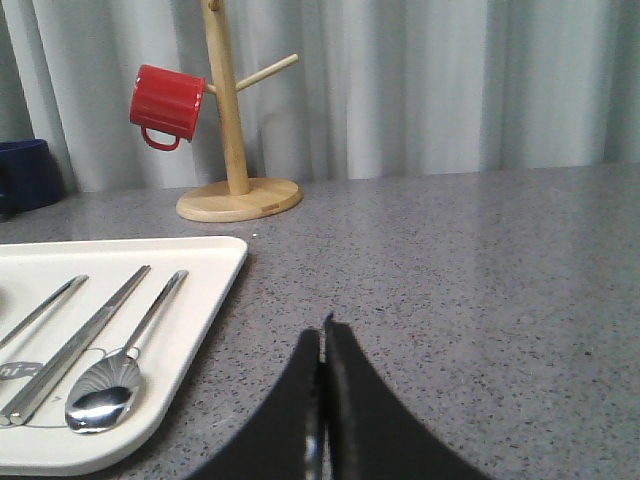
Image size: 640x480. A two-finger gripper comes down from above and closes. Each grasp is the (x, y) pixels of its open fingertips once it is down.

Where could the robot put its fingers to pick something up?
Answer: [[120, 338], [161, 337]]

